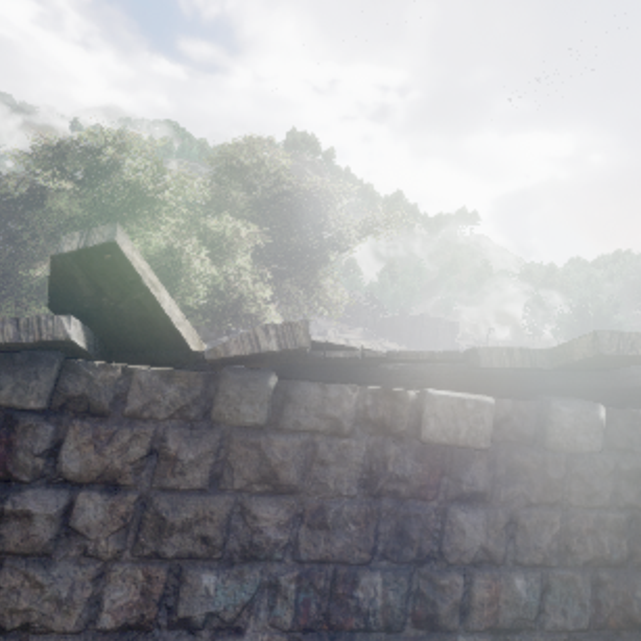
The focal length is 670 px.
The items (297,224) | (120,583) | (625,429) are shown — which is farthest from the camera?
(297,224)

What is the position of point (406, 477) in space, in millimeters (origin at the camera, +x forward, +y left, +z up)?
(5088, -665, -1096)

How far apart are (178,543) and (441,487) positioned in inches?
70.0

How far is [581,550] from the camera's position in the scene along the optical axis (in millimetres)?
5199

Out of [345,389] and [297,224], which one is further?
[297,224]

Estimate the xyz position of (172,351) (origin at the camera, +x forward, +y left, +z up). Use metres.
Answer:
(5.53, 1.05, -0.19)

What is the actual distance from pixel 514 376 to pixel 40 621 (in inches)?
142

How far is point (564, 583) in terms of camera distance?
17.0 ft

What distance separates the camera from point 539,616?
5.14m

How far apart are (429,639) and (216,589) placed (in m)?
1.49

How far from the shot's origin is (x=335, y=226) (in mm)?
29114

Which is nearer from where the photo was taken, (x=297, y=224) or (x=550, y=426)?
(x=550, y=426)

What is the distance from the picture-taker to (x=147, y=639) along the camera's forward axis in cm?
493

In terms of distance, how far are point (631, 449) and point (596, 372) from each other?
30.4 inches

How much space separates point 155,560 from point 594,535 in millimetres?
3111

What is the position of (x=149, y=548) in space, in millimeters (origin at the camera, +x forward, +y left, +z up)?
(4931, 1005, -1383)

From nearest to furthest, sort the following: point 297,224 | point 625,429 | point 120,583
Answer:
point 120,583 → point 625,429 → point 297,224

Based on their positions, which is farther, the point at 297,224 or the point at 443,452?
the point at 297,224

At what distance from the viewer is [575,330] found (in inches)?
2812

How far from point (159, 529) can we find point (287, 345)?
4.67 feet

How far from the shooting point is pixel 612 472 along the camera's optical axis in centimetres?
526

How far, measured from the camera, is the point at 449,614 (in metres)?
5.09

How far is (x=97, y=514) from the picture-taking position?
16.1 ft
